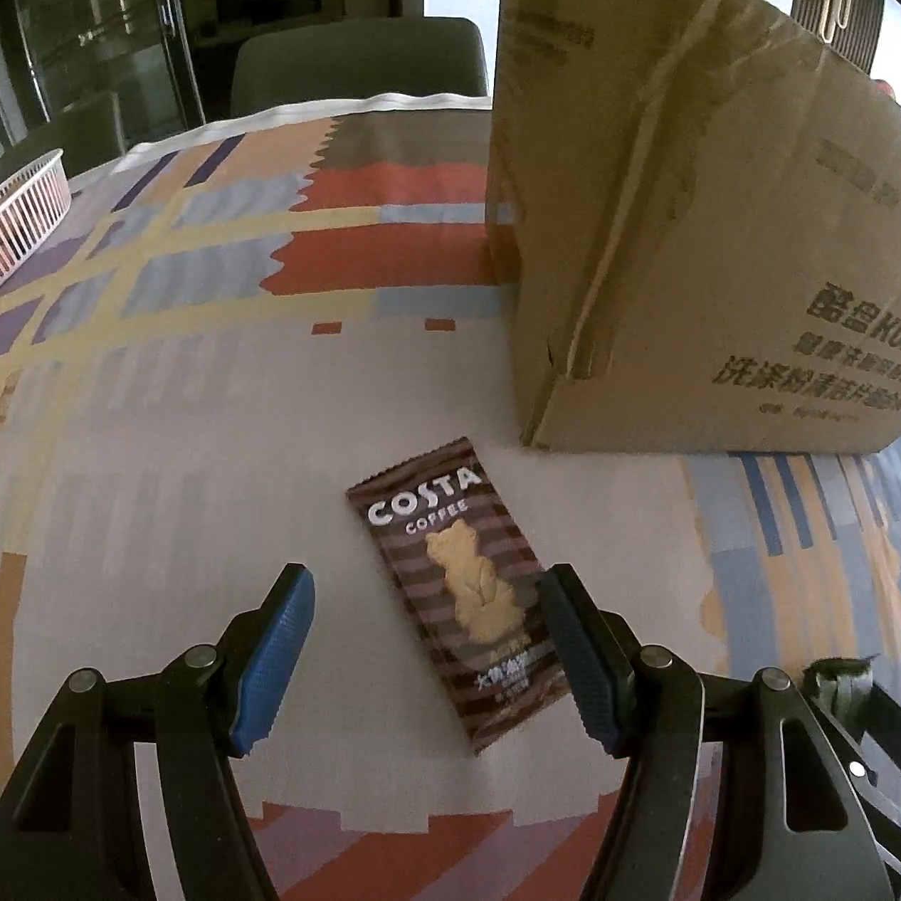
Q1. How wide does the hand have to open to take the brown striped Costa packet at x=461, y=595, in cm?
A1. approximately 4.1 centimetres

Q2. If I'm looking through this camera, how far away is the tall cardboard box at x=717, y=260, in cm?
A2. approximately 7.3 centimetres

Q3. Distance between the brown striped Costa packet at x=461, y=595 and the tall cardboard box at x=717, y=260 please
Answer in cm.
A3. approximately 11.1 centimetres

Q4. Camera-to-brown striped Costa packet at x=461, y=595 range, in cm?
A4. approximately 12.4 centimetres

